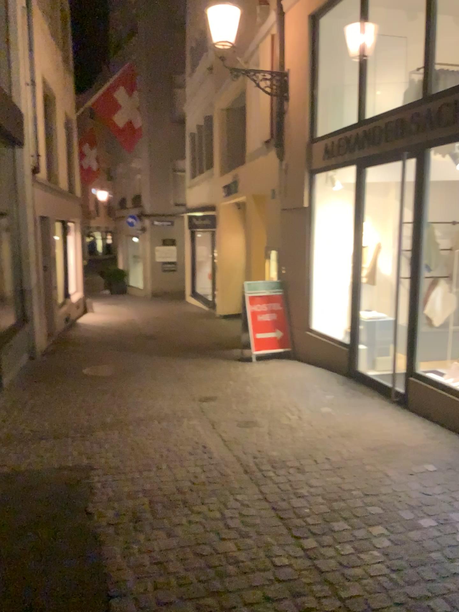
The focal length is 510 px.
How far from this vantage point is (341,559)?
2598 mm

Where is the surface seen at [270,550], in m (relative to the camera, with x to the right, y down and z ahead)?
(0.22, 1.31, 2.69)

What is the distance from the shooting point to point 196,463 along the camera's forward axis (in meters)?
3.79

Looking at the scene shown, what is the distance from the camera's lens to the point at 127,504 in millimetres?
3164

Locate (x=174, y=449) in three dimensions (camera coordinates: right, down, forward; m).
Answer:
(-0.43, 1.19, 4.06)

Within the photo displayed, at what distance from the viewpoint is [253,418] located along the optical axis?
189 inches

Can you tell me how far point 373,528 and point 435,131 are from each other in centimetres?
347

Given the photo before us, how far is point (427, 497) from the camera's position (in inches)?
127

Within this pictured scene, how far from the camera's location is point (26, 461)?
3844 mm

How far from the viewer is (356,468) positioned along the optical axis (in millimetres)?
3668

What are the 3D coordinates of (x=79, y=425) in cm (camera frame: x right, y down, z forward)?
(-134, 113, 459)

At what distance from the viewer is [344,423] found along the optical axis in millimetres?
4613

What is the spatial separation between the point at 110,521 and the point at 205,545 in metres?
0.61

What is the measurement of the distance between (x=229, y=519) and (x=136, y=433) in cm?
165

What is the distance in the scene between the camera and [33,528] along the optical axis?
9.50 feet
